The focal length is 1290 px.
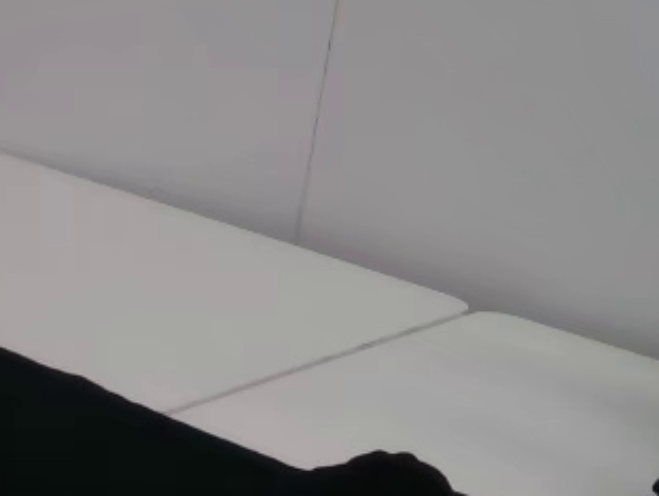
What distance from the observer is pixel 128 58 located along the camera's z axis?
3.528ft

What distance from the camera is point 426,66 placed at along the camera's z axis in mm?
946

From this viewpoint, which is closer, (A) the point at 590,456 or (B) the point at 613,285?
(A) the point at 590,456

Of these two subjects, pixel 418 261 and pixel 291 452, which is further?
pixel 418 261

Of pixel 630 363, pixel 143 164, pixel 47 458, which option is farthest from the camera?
pixel 143 164

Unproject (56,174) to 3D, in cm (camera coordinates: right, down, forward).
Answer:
(-22.8, -6.2, 109.3)

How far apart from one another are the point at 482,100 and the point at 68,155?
0.385 metres

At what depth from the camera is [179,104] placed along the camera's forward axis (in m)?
1.060

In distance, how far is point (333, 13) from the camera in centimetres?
97.8

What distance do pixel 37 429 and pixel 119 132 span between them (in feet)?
1.764

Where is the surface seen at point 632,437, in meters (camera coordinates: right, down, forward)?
(0.168, 0.105, 0.715)

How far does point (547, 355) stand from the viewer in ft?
2.757

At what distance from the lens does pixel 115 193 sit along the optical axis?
106.1cm

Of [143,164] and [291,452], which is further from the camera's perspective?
[143,164]

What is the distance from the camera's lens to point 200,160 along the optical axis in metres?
1.057

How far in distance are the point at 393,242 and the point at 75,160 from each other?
306 millimetres

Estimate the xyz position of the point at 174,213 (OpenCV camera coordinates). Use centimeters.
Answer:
(-12.3, -2.8, 103.5)

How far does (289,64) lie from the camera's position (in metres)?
1.004

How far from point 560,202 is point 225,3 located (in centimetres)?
31.8

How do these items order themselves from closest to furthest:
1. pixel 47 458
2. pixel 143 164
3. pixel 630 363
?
pixel 47 458 < pixel 630 363 < pixel 143 164

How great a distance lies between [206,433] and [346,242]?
15.83 inches

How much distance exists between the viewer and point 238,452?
596mm

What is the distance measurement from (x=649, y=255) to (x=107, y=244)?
375 millimetres
